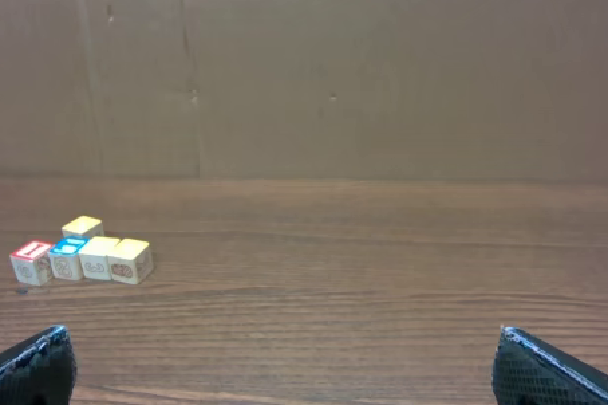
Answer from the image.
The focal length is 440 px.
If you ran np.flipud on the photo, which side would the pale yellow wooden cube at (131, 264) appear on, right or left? Left
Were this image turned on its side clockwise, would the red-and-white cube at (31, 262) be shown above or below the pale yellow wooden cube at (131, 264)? Above
